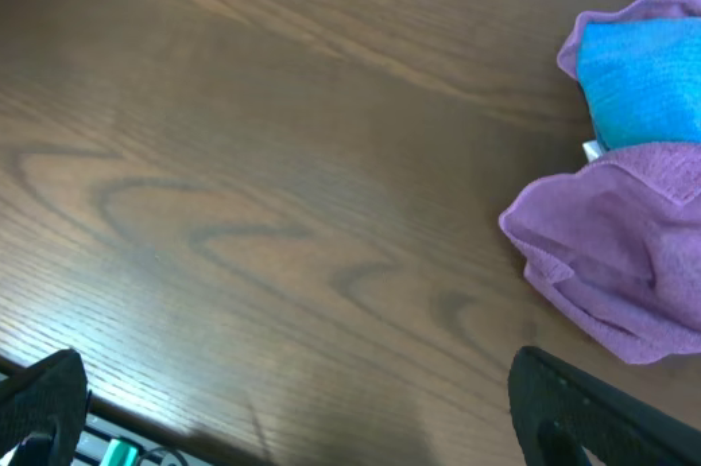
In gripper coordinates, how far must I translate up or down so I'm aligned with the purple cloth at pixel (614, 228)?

Down 8.9 centimeters.

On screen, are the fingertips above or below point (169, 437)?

Above.

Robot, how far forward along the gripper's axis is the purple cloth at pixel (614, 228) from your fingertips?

26.7 centimeters.

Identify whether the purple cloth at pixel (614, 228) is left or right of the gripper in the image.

Right.

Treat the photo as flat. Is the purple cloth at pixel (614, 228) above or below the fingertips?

Above.

